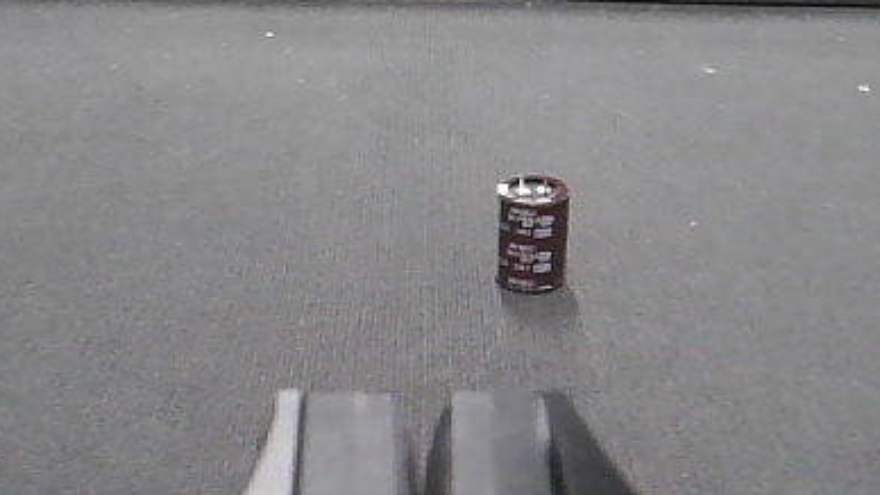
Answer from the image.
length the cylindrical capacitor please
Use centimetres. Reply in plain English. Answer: Physically, the cylindrical capacitor is about 4.8 centimeters in length.
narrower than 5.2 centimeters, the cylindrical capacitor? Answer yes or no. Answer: Yes
